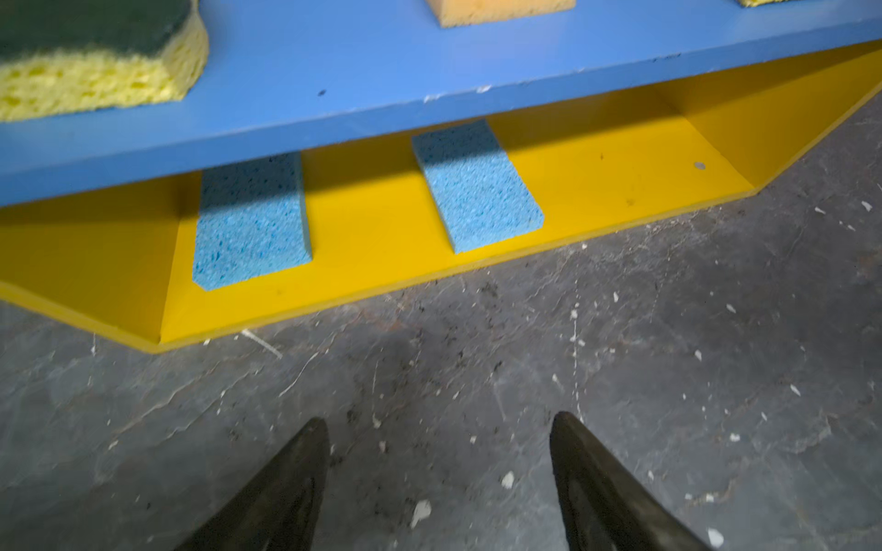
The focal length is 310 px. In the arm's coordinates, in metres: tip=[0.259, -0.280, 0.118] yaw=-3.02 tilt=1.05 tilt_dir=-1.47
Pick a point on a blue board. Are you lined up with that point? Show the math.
Blue board: at (335, 70)
Where the gripper would land if it went straight down: (433, 458)
Offset right in the image ≈ -0.045 m
Offset up in the image ≈ 0.125 m
Image right, in the arm's axes = (cos(yaw), sin(yaw)) = (cos(-3.02), sin(-3.02)) = (-0.993, -0.121)
Image up, in the arm's axes = (-sin(yaw), cos(yaw)) = (0.121, -0.993)
Move = offset right · image right + offset up · image up = -0.045 · (-0.993, -0.121) + 0.125 · (0.121, -0.993) = (0.060, -0.119) m
Goal = tip + move = (0.259, -0.280) + (0.060, -0.119) = (0.319, -0.399) m
Length of the move = √(0.060² + (-0.119)²) = 0.133 m
Lined up (within 0.02 m)? 0.133 ≥ 0.02, so no
